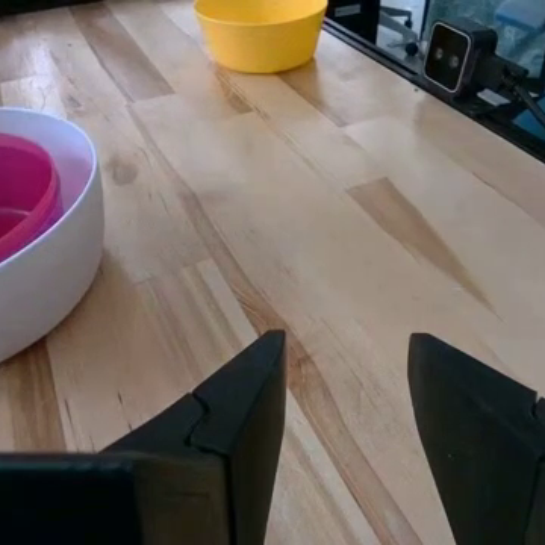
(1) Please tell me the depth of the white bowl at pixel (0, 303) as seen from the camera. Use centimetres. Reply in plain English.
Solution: About 19.2 cm from the camera.
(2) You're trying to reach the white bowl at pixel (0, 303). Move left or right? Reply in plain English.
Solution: For the white bowl at pixel (0, 303), it's left.
